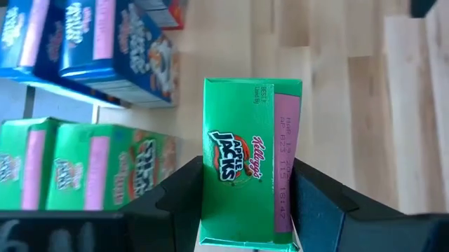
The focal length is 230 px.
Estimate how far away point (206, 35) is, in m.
0.28
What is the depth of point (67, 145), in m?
0.15
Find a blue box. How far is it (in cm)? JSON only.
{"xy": [33, 25], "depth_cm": 17.2}
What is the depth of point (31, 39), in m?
0.17
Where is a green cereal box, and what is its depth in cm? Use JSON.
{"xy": [251, 105], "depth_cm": 9.0}
